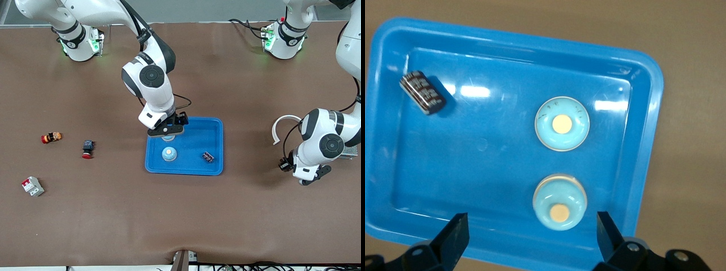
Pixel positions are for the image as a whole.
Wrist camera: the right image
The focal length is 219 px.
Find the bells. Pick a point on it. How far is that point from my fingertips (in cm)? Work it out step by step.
Where the fingertips would meet: at (532, 216), depth ≈ 16.4 cm
Bells: at (562, 139), depth ≈ 23.2 cm
Forward = object depth - fingertip depth = 23.2 - 16.4 = 6.8 cm
Right of the fingertips ≈ 2.7 cm
Down from the fingertips ≈ -5.7 cm
Straight-line distance = √(forward² + right² + down²) = √(6.8² + 2.7² + (-5.7)²) = 9.3 cm
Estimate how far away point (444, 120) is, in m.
0.278
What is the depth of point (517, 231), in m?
0.279
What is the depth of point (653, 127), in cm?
23.2
